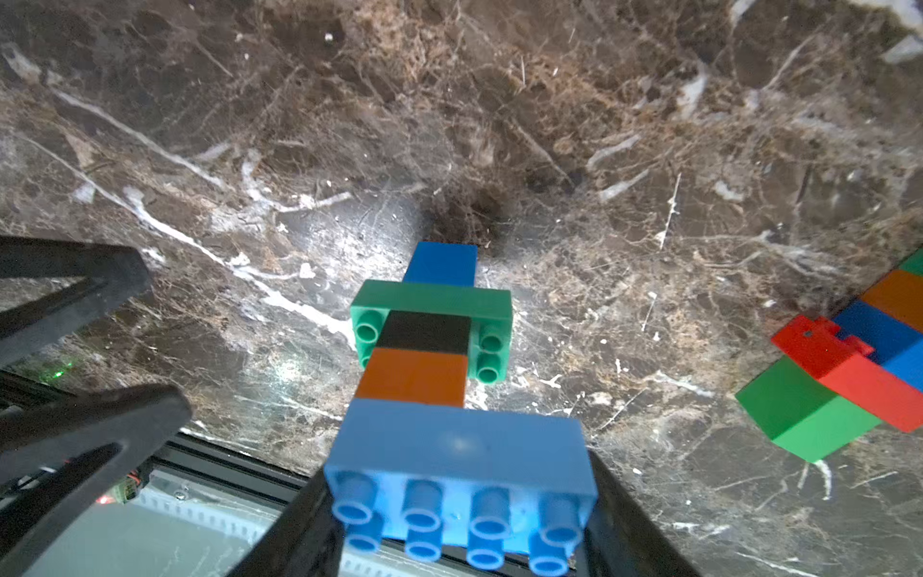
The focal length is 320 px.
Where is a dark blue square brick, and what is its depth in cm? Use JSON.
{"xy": [443, 263], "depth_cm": 15.7}
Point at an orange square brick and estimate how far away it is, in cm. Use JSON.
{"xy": [414, 376], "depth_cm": 10.0}
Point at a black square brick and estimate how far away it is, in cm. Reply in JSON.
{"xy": [424, 330], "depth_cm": 11.7}
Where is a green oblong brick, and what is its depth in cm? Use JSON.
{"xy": [429, 296], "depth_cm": 13.3}
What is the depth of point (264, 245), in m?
0.184
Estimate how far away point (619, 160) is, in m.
0.150
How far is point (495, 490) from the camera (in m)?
0.075
